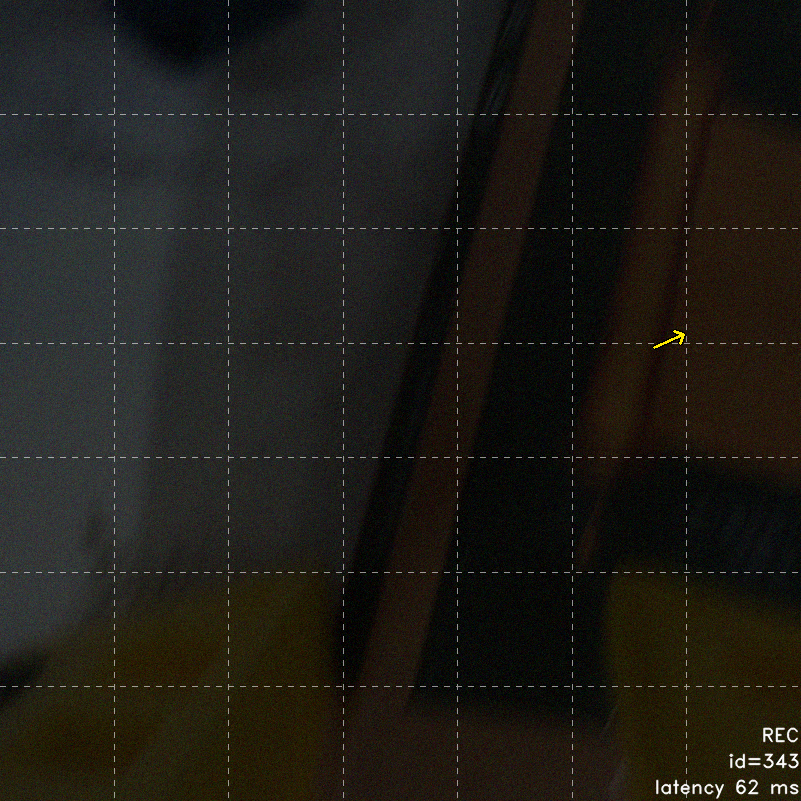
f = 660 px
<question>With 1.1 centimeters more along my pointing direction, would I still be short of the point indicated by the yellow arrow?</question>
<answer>yes</answer>
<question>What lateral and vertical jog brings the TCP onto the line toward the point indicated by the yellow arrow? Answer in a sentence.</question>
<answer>To aim the arm at the point indicated by the yellow arrow, jog it 3.2 centimeters to the right and 3.2 centimeters up.</answer>
